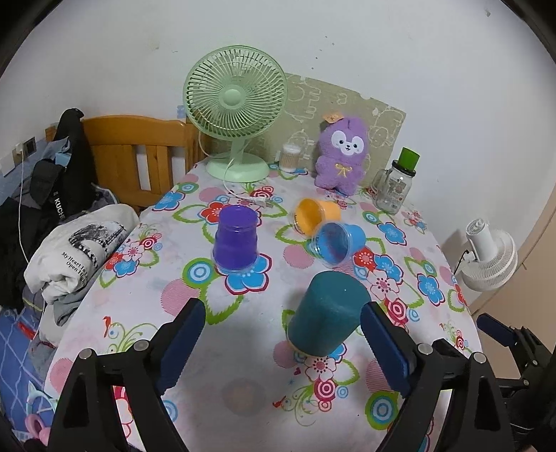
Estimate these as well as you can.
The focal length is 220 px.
the spot at (269,238) or the spot at (166,401) nearer camera = The spot at (166,401)
the spot at (218,327) or the spot at (118,205) nearer camera = The spot at (218,327)
the spot at (323,88) or the spot at (231,266) nearer camera = The spot at (231,266)
the spot at (310,242) distance from lens = 406 mm
spatial distance the spot at (218,327) to the spot at (323,88) = 628 mm
distance between the spot at (231,266) and the spot at (166,401) = 209 mm
